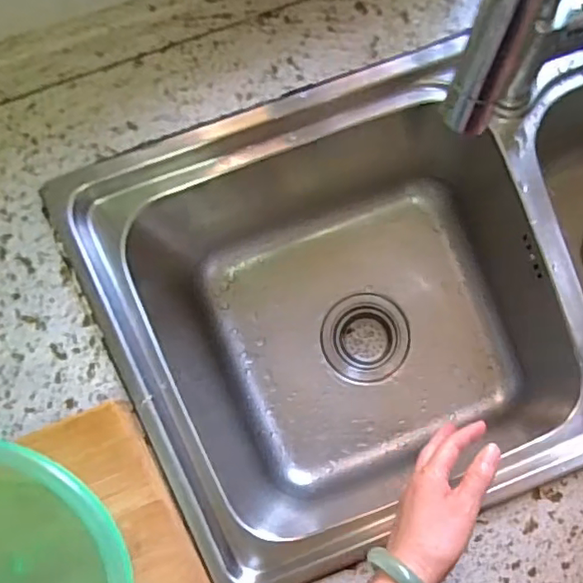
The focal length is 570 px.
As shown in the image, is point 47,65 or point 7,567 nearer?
point 7,567

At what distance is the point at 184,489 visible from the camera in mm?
511

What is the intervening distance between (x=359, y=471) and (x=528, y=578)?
10.13 inches

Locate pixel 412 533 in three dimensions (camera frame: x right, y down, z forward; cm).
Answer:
(8.3, 17.0, 36.8)

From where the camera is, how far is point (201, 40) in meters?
0.574

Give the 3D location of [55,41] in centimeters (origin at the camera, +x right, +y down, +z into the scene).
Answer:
(-16.9, -18.0, 54.6)

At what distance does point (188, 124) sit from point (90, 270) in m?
0.151

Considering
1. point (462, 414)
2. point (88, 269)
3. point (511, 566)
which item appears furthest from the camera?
point (462, 414)

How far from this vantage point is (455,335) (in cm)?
70.1

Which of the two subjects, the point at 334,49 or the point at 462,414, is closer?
the point at 334,49

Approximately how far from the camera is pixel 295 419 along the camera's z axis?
2.335 ft

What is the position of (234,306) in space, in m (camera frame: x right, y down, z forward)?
(-0.062, 0.027, 0.735)

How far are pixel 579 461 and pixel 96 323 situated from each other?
1.458 feet

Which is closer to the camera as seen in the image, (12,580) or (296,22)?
(12,580)

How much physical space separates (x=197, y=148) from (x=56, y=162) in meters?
0.115

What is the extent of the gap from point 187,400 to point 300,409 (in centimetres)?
13.4

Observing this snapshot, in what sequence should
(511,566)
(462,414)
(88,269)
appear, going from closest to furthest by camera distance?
(511,566) < (88,269) < (462,414)

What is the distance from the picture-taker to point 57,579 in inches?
18.89

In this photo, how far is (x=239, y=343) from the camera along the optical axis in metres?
0.725

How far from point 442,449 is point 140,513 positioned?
0.259 m

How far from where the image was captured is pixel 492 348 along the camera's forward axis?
0.680 metres

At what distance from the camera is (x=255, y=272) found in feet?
2.448

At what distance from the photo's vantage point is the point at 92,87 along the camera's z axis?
57.8cm
